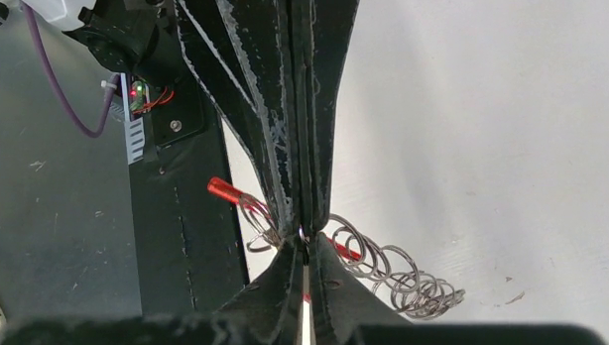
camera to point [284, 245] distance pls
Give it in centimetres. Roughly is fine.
13
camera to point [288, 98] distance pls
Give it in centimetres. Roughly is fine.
11
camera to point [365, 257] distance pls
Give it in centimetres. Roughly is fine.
39
